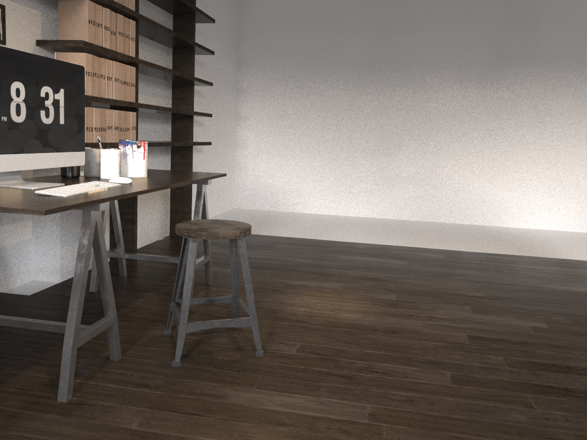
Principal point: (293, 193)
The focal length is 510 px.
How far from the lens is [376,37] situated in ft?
18.8

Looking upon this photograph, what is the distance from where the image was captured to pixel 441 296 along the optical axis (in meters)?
3.00

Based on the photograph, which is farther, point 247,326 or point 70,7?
point 70,7

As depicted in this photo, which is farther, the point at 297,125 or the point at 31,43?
the point at 297,125

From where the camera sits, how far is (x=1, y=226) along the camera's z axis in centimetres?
271

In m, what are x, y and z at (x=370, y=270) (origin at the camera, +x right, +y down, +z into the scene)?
(0.53, 0.54, 3.52)

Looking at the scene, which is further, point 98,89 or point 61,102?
point 98,89

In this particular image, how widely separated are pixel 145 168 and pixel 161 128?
5.25 ft

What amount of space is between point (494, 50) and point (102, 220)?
455cm

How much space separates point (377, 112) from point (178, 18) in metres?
2.55

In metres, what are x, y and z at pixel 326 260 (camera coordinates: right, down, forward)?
(0.24, 0.50, 3.76)

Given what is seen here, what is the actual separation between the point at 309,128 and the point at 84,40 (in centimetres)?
356

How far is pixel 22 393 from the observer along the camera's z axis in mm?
1714

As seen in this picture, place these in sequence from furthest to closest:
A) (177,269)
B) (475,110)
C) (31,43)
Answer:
(475,110) → (31,43) → (177,269)

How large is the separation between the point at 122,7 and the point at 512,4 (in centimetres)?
428

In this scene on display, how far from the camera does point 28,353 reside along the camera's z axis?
202cm

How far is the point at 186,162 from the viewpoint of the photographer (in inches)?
171

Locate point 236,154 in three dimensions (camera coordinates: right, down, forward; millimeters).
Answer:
(-694, -469, 6177)

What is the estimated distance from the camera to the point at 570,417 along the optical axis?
1.71 meters

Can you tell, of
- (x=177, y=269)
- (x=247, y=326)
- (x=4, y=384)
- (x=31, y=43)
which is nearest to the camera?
(x=4, y=384)

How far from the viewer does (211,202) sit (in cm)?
545

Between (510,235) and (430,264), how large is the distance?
182 cm

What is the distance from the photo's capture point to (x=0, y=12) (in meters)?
2.38
